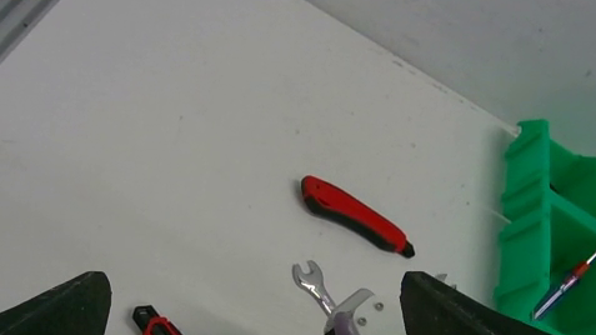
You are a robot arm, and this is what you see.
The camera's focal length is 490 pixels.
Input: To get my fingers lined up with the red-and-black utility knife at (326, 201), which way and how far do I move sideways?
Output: 0.064 m right, approximately.
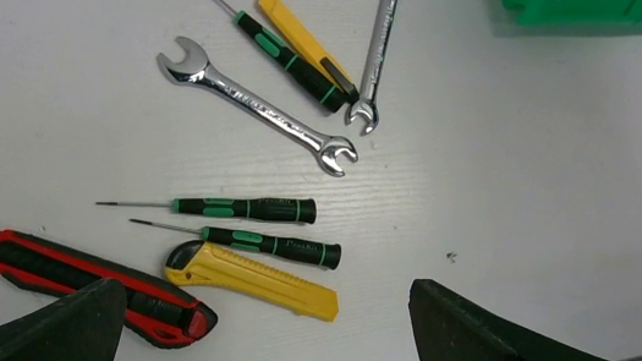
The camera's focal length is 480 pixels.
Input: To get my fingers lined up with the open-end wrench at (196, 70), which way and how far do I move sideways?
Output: 0.054 m left, approximately.
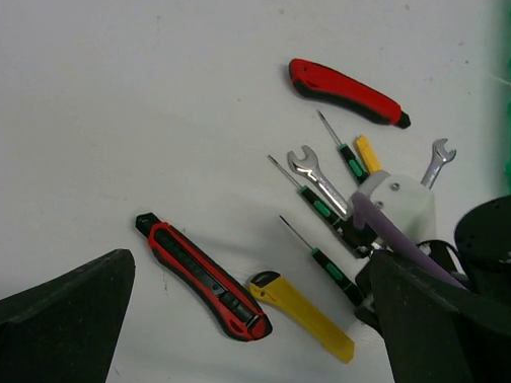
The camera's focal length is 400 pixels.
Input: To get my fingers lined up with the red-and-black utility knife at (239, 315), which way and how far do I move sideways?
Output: 0.017 m left, approximately.
